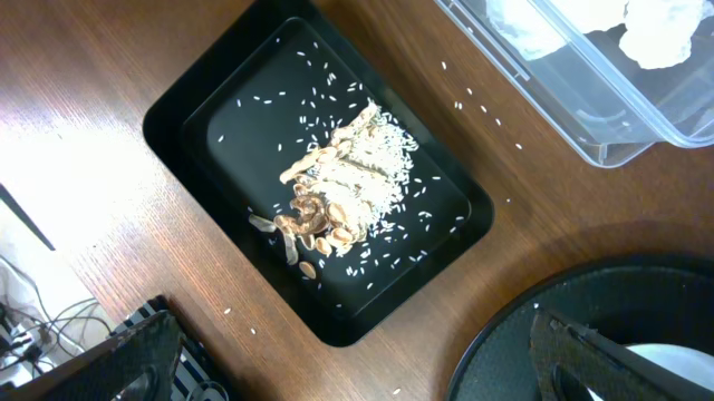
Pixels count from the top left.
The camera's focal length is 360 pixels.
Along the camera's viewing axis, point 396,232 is 33.6 cm out.
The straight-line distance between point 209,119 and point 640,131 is 35.4 cm.
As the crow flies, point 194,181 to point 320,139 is 12.4 cm.
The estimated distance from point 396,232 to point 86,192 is 31.6 cm.
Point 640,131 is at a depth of 24.7 cm.
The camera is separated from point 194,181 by 33.9 cm.
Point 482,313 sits 33.5 cm from the camera.
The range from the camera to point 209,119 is 34.7 cm.
